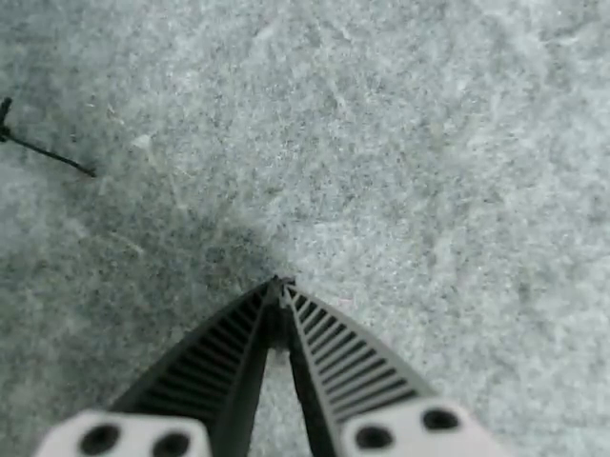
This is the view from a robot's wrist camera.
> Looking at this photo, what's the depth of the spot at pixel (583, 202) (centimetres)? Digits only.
13.1
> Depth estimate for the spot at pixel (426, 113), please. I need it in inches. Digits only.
5.2
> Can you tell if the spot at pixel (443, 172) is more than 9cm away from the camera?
yes
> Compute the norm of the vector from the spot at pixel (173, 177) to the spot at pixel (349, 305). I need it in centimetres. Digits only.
6.7
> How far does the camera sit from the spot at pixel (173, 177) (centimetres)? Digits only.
13.4
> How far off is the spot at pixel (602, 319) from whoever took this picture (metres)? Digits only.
0.129
